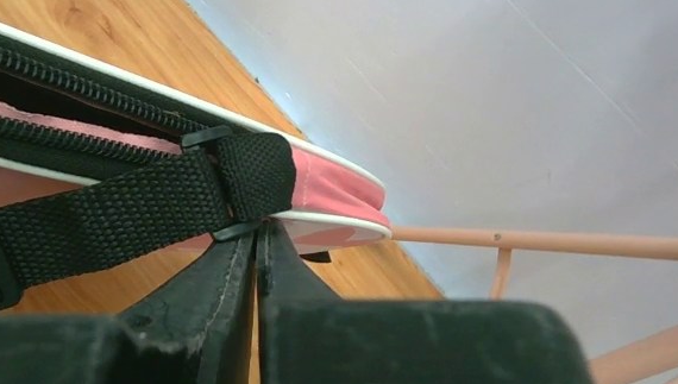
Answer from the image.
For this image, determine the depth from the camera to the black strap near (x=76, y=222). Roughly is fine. 0.11 metres
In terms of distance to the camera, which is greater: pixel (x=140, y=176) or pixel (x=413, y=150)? Pixel (x=413, y=150)
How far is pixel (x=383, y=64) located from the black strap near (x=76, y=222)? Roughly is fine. 0.45 metres
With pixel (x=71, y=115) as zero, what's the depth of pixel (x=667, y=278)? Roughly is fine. 0.37 metres
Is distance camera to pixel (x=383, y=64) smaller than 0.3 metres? No
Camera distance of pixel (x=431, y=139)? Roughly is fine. 0.53 metres
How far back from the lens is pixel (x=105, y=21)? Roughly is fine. 0.46 metres
